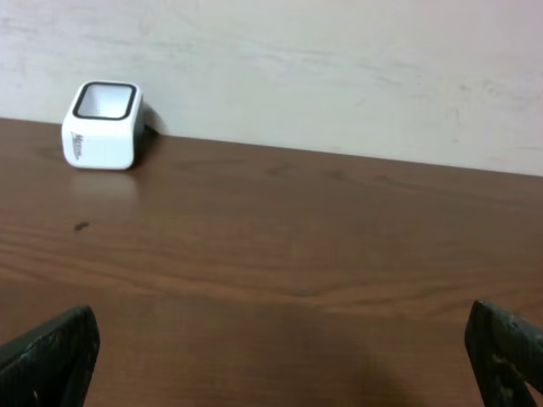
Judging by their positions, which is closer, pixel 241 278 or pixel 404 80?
pixel 241 278

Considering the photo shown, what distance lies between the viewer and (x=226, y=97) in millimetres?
572

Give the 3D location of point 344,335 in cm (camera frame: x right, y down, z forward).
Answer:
(5.9, 10.7, 29.7)

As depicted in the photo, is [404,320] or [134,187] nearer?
[404,320]

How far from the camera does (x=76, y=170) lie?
1.577 feet

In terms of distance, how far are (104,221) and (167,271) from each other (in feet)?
0.361

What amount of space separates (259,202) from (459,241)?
24.2 centimetres

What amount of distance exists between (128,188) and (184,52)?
226 millimetres

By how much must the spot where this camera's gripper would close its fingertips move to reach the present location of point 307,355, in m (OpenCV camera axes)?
(0.026, 0.081, 0.182)

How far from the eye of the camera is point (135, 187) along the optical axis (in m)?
0.460

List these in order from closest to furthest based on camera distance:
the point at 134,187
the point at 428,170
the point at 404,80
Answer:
the point at 134,187
the point at 404,80
the point at 428,170

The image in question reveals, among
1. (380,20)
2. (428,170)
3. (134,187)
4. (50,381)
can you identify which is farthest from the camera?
(428,170)

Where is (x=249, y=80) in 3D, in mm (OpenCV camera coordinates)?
(-33, -187, 557)

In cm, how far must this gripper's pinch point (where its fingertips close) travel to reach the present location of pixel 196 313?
22.3

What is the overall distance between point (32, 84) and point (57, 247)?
1.190 ft

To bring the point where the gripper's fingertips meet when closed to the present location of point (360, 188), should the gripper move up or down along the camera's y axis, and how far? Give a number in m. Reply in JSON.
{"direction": "up", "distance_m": 0.056}

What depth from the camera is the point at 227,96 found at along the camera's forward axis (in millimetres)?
571

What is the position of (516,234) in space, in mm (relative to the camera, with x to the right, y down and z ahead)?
(307, 39, 453)

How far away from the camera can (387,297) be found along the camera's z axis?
0.337 meters

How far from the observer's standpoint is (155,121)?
59.7 cm

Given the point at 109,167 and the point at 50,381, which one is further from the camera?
the point at 109,167

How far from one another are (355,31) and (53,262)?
1.547 feet

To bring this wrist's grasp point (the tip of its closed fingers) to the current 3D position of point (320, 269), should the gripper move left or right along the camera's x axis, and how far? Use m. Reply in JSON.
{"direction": "right", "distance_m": 0.048}

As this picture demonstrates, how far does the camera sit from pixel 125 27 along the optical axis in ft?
1.730

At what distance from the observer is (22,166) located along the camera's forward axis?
475mm

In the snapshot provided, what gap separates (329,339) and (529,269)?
0.260m

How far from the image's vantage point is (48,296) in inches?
11.87
